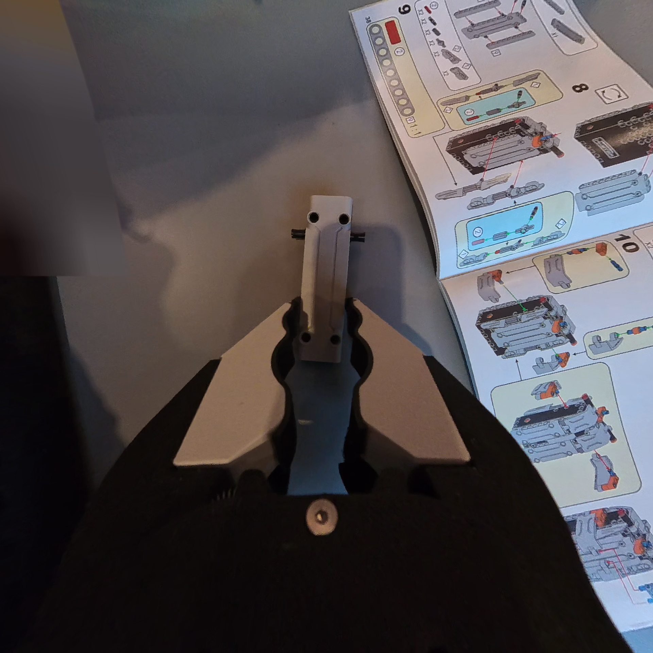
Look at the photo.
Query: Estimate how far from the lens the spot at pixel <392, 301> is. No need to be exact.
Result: approximately 6 inches
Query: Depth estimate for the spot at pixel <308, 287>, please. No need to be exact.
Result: approximately 6 inches
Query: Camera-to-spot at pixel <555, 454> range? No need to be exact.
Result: approximately 5 inches
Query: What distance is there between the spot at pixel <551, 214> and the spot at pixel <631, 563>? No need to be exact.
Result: approximately 7 inches
